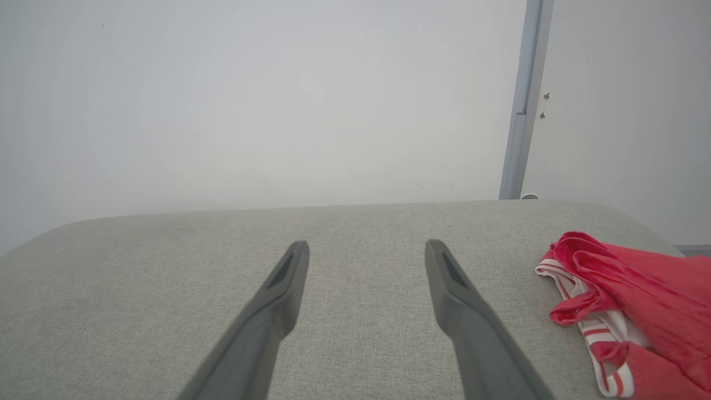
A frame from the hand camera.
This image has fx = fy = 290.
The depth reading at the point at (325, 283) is 311 mm.
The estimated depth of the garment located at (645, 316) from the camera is 181 mm.
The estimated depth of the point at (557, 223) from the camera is 379 mm.
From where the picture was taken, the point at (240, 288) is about 319 mm away.
